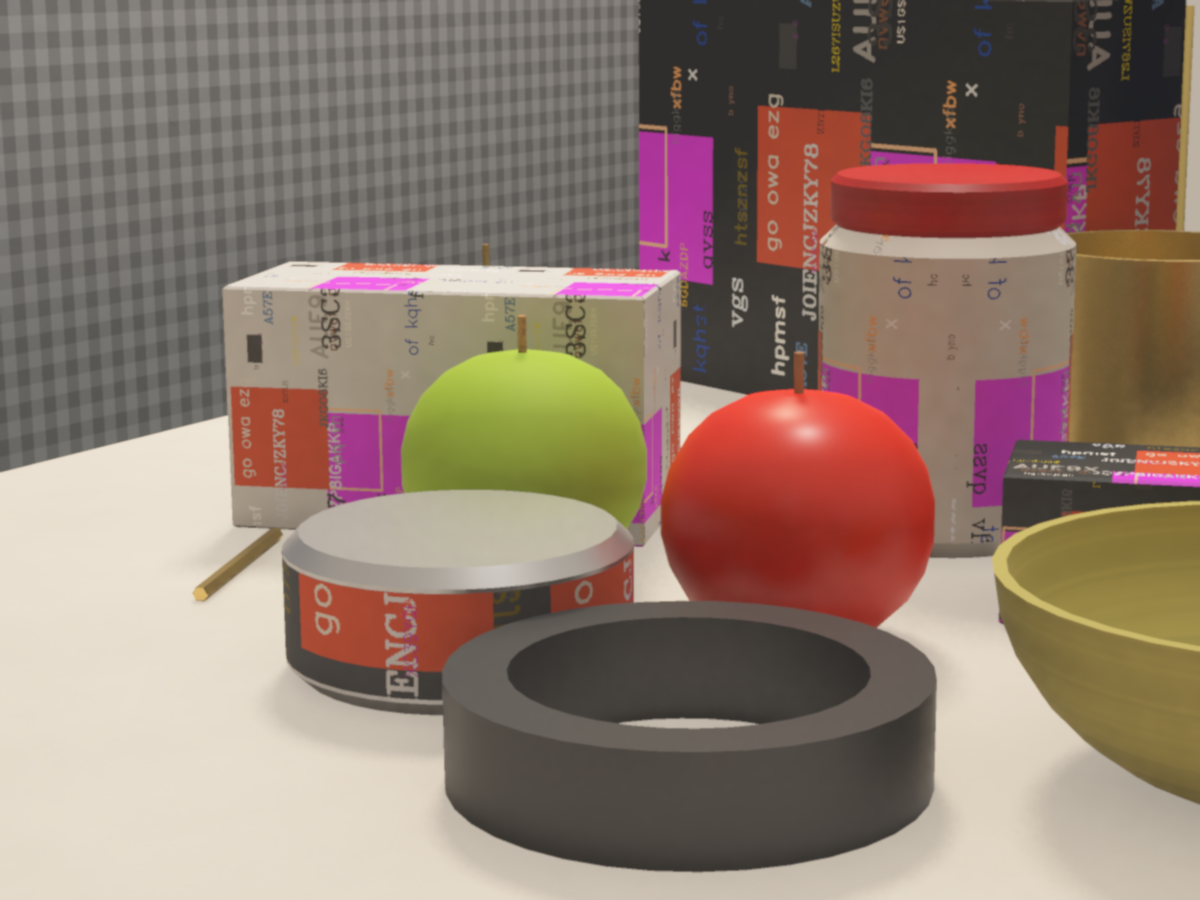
I'm trying to figure out how much farther back the surface at <498, 16> is than the can @ <436, 584>. Any idea?
Options: 56 centimetres | 78 centimetres
78 centimetres
Guess how far the jar @ <952, 322> is from the lens.
Options: 32 centimetres | 64 centimetres | 16 centimetres | 127 centimetres
64 centimetres
Work out whether the surface at <1113, 410> or the surface at <589, 641> is the more distant one.
Options: the surface at <589, 641> | the surface at <1113, 410>
the surface at <1113, 410>
Camera-wise, the surface at <1139, 265> or the surface at <916, 505>, which is closer?
Options: the surface at <1139, 265> | the surface at <916, 505>
the surface at <916, 505>
Tell me if the surface at <315, 112> is nearer to the camera than 200 centimetres.
Options: Yes | No
Yes
What's the z-distance of the surface at <897, 668> from the camera?
Options: 48 centimetres | 23 centimetres
48 centimetres
